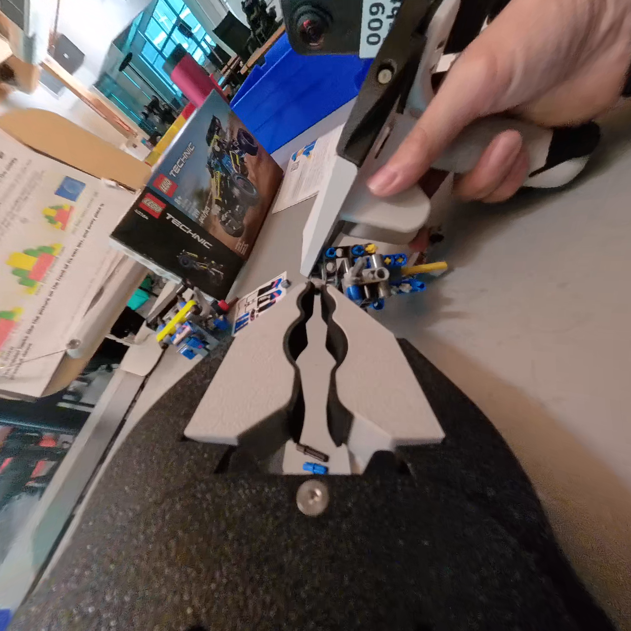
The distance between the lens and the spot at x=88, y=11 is 472 cm.
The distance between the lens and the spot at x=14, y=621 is 30 cm.
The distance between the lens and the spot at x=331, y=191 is 14 cm.
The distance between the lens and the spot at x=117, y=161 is 38 cm.
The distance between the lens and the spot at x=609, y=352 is 11 cm.
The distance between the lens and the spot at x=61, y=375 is 31 cm.
